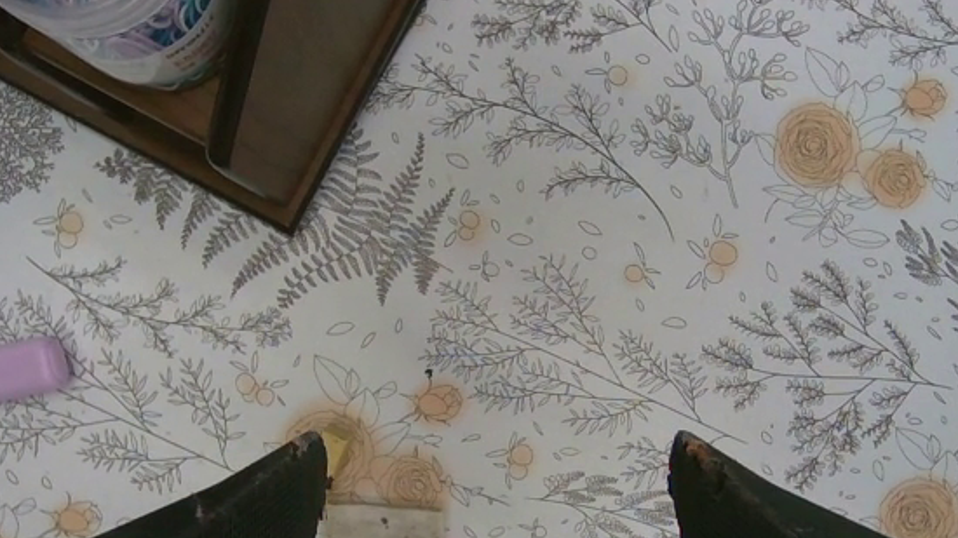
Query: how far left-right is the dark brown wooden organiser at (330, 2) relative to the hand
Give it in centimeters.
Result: left by 5.7cm
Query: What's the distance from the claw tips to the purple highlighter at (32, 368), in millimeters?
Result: 242mm
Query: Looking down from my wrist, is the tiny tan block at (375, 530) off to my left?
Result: yep
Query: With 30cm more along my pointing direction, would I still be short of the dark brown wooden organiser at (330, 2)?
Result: nope
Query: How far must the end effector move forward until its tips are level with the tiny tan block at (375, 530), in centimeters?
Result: 5.5cm
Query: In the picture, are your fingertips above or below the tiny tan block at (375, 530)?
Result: above
